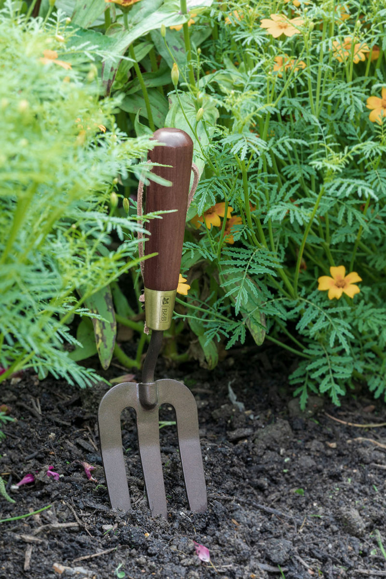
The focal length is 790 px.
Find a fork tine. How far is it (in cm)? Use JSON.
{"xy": [187, 440], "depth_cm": 61.1}
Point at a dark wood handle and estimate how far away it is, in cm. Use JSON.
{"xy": [164, 202], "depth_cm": 53.8}
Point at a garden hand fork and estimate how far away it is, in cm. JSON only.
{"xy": [156, 322], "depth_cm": 57.4}
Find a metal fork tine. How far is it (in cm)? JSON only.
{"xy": [151, 460], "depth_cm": 59.0}
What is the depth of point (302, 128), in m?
0.677
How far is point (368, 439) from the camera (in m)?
0.716
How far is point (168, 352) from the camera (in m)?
0.791
